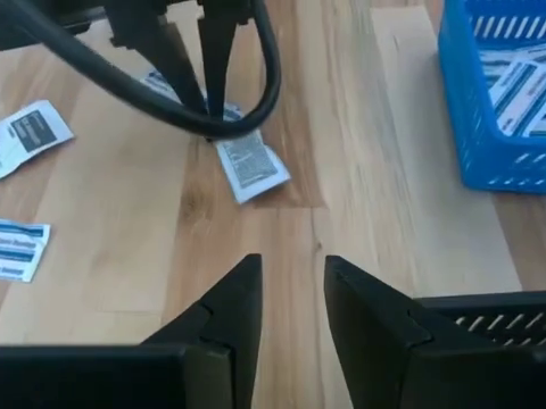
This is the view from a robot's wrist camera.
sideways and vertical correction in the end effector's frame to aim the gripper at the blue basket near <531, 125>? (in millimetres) right: 150 mm, then up: 24 mm
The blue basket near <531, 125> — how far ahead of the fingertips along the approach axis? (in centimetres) 12.3 cm
